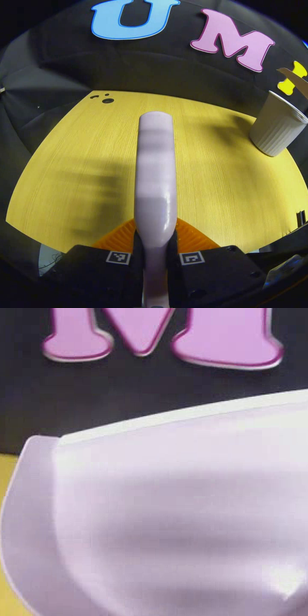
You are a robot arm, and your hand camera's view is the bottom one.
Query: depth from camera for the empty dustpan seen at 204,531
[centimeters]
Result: 16.5 centimeters or so.
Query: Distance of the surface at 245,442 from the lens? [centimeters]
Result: Roughly 17.5 centimeters.
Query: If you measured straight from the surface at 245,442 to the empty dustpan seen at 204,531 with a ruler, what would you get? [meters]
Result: That's roughly 0.057 meters.
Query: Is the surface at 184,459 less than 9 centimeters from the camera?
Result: No
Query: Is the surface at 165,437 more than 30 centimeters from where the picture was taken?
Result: No
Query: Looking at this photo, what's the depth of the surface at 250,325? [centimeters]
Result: I'd say 41.7 centimeters.
